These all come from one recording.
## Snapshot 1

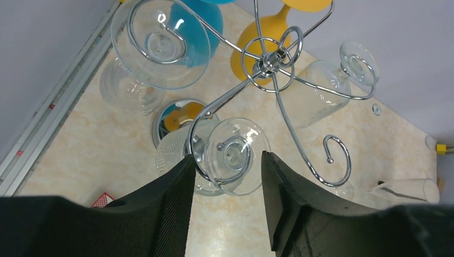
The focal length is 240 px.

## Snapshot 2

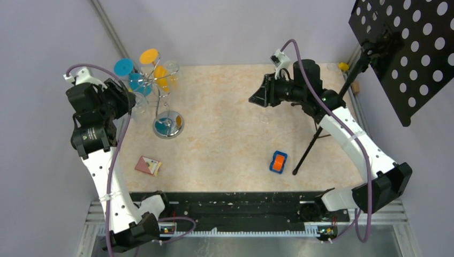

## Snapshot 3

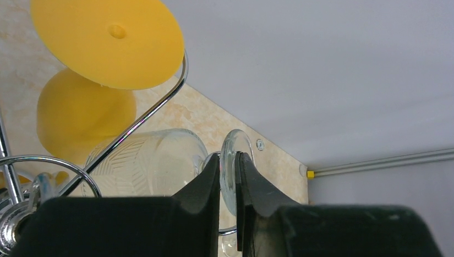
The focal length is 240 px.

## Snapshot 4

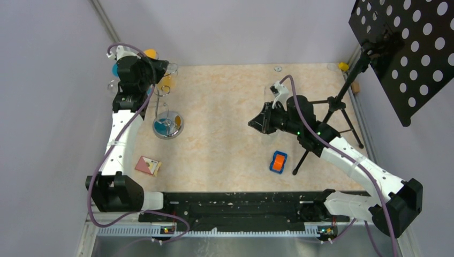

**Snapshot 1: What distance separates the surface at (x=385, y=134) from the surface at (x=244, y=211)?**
Roughly 57.5 centimetres in a straight line.

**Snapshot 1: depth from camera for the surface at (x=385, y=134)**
It's roughly 77.7 centimetres from the lens.

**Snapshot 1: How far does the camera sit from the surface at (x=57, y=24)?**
Somewhere near 39.6 centimetres.

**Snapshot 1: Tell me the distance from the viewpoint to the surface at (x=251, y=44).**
The camera is 23.1 centimetres from the surface at (x=251, y=44).

